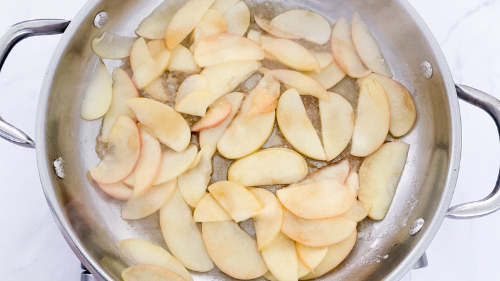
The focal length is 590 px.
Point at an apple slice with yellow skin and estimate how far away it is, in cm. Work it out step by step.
Location: (183, 235)
Opposite edges: (168, 200), (200, 271)
Size in the image = √((200 - 168)² + (271 - 200)²) = 78 px
Physical size ≈ 5.8 cm
Distance = focal length · physical size / size in the image = 590 · 5.8 / 78 = 43.9 cm
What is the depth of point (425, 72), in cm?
46.2
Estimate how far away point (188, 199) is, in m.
0.441
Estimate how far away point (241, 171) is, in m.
0.444
